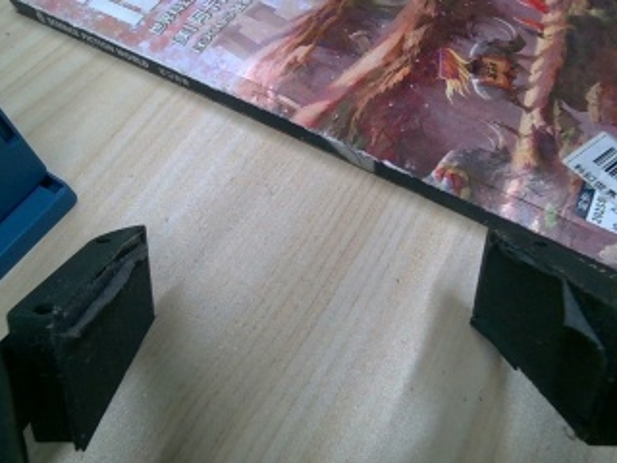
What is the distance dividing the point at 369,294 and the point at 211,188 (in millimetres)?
53

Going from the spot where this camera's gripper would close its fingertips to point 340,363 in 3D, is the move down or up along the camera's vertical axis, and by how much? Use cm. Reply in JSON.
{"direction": "down", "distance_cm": 2.3}

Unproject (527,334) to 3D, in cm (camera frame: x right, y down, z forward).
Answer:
(4.1, 1.9, 8.1)

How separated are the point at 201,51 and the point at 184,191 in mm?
59

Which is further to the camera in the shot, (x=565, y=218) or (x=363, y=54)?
(x=363, y=54)

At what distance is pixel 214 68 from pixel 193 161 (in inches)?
1.54

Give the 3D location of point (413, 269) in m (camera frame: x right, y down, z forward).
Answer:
(0.027, 0.010, 0.112)

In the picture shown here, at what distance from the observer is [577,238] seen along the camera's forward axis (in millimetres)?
120

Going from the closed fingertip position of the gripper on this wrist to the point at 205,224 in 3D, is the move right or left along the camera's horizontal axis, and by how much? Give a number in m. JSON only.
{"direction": "left", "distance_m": 0.030}

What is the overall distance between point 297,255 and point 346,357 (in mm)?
29

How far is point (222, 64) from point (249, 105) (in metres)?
0.020

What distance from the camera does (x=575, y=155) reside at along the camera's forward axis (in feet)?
0.436

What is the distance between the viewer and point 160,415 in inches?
3.55

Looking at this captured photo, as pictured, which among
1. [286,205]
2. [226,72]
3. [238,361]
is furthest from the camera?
[226,72]

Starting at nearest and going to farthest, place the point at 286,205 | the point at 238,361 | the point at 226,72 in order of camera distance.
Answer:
1. the point at 238,361
2. the point at 286,205
3. the point at 226,72

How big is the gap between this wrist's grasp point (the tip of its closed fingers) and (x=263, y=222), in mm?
17

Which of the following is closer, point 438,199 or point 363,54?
point 438,199

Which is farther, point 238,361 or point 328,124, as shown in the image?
point 328,124

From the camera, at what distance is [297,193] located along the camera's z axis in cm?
12.0

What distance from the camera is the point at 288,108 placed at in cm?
13.4

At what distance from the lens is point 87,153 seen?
0.122 metres

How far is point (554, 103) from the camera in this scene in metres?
0.143

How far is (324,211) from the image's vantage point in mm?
118

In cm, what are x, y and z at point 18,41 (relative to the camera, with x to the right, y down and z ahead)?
(-10.4, -6.8, 14.2)

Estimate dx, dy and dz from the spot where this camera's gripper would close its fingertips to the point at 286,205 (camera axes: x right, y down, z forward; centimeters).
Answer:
(-0.8, -1.5, 0.4)

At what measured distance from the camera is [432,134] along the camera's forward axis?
13.3cm

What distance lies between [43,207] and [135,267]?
50mm
